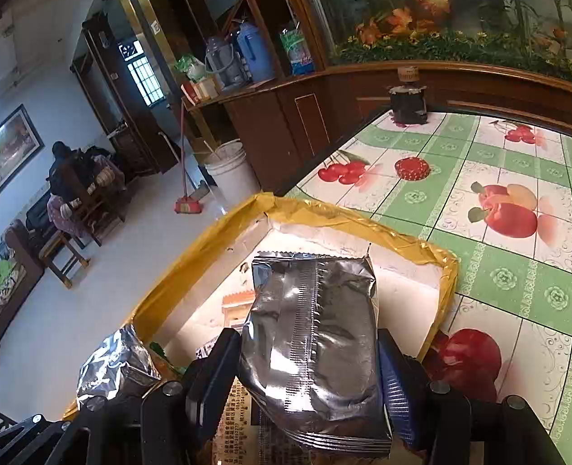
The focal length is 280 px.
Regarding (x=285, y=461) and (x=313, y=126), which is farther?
(x=313, y=126)

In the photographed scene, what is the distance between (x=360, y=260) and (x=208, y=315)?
0.494 ft

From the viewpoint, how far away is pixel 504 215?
0.196m

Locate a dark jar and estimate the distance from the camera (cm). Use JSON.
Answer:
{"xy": [407, 102], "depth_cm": 36.6}

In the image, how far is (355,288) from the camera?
0.118 meters

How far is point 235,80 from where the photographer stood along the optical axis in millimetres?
1361

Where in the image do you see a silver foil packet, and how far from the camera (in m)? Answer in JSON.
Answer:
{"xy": [315, 340], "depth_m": 0.102}

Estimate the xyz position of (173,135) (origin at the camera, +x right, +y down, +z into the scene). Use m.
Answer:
(-1.531, -1.333, 3.400)

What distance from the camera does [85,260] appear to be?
7.699ft

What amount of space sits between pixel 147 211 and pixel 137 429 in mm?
2875

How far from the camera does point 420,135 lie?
34.7 cm

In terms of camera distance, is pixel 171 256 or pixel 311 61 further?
pixel 171 256

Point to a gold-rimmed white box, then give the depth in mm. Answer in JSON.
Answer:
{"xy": [188, 281], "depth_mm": 223}

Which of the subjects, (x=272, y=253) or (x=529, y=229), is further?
(x=529, y=229)

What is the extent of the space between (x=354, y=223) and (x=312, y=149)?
49.68 inches

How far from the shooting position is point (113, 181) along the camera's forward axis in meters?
2.649

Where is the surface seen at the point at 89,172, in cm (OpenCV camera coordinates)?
(-206.1, -68.4, 233.4)

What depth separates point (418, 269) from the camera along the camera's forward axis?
171 mm

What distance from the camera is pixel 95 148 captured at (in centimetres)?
366.9

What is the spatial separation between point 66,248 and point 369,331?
3.992m
